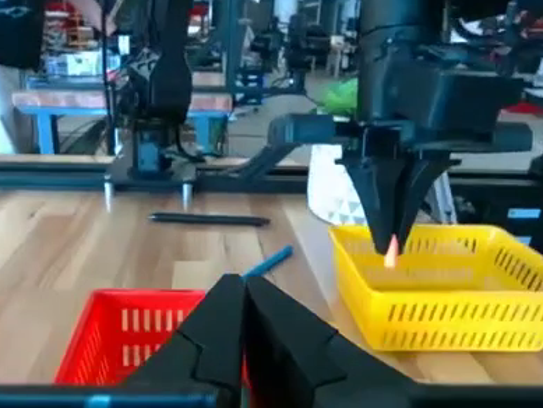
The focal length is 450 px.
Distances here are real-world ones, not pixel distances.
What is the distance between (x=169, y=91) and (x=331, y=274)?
0.326m

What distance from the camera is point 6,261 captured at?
1.323 ft

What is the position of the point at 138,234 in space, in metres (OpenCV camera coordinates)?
(-0.147, 0.033, 0.484)

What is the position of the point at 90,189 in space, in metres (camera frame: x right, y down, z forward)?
(-0.252, -0.021, 0.602)

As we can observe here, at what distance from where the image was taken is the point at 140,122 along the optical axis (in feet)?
1.941

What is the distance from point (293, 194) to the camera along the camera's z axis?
64.0 centimetres

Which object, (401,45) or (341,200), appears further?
(341,200)

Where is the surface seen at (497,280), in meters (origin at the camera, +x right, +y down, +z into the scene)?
(0.188, 0.064, 0.406)

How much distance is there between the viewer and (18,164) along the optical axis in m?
0.641

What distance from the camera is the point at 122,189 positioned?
1.968 ft

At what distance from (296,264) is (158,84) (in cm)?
30.3

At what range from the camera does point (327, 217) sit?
1.809ft

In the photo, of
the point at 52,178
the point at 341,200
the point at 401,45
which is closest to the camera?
the point at 401,45

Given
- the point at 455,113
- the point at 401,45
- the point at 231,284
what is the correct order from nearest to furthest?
1. the point at 231,284
2. the point at 455,113
3. the point at 401,45

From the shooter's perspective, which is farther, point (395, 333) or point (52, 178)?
point (52, 178)

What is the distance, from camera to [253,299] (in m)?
0.088

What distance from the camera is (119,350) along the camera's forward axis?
275mm

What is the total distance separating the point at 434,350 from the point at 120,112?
0.466m

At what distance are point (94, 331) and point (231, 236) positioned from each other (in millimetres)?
258

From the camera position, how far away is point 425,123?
280mm

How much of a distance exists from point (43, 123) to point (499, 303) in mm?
1567

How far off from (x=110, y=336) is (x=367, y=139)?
0.692 feet
